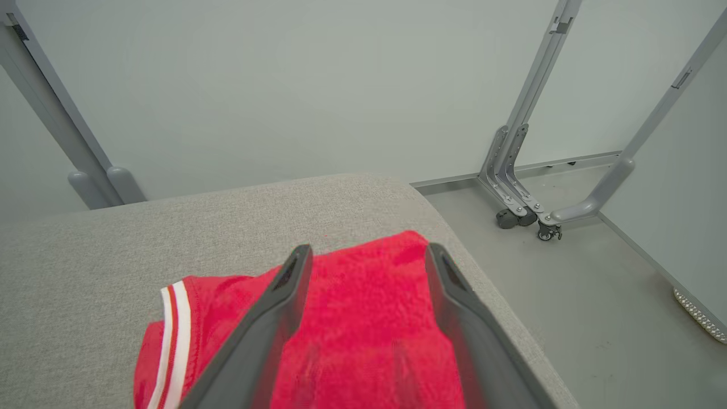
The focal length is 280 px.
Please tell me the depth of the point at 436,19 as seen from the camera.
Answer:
Approximately 517 mm.
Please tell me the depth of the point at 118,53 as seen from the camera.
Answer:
Approximately 419 mm.
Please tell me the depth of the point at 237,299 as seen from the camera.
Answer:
Approximately 193 mm.
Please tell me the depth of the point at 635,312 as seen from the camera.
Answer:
Approximately 649 mm.
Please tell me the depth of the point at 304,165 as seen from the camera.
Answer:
Approximately 649 mm.
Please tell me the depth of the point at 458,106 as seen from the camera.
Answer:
Approximately 659 mm.
